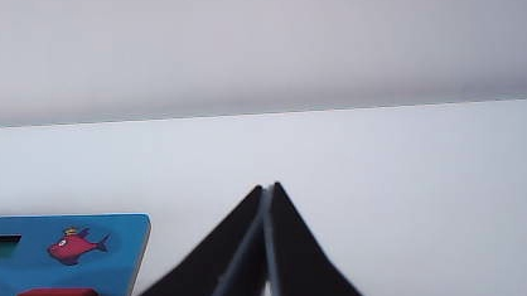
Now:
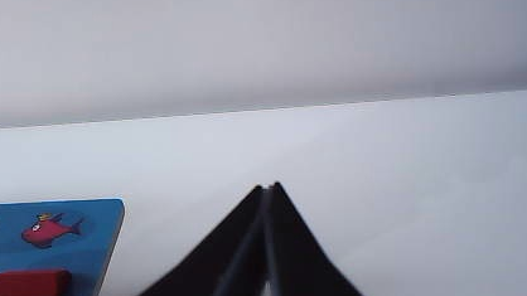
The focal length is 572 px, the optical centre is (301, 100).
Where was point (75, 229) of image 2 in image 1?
[101, 246]
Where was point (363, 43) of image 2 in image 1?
[390, 46]
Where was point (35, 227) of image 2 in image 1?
[62, 242]
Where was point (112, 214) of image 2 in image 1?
[139, 231]
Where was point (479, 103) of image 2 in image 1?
[509, 110]
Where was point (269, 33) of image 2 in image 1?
[294, 34]
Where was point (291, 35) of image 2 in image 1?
[317, 37]
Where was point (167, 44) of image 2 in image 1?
[191, 45]
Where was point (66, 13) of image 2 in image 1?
[90, 12]
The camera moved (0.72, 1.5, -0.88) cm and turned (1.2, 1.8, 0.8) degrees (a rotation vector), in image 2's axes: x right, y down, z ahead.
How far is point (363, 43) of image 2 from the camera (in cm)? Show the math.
In image 1: (390, 46)
Lens distortion: small
With the camera's turn undone = (390, 46) rotated by (-1.2, -1.8, -0.8) degrees = (371, 57)
Shift in y = 57 − 43 = 14 px
Pixels from centre = 57 − 100 = -43 px
Depth = (focal length × move down − pixels from centre × move ahead) ÷ shift = (572 × 1.5 − (-43) × (-0.88)) ÷ 14 = (858 − 37.84) ÷ 14 = 820.16 ÷ 14 = 58.6 cm
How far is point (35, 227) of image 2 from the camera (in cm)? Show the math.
In image 1: (62, 242)
Lens distortion: small
With the camera's turn undone = (62, 242) rotated by (-1.2, -1.8, -0.8) degrees = (41, 260)
Shift in y = 260 − 227 = 33 px
Pixels from centre = 260 − 100 = 160 px
Depth = (focal length × move down − pixels from centre × move ahead) ÷ shift = (572 × 1.5 − 160 × (-0.88)) ÷ 33 = (858 − (-140.8)) ÷ 33 = 998.8 ÷ 33 = 30.3 cm
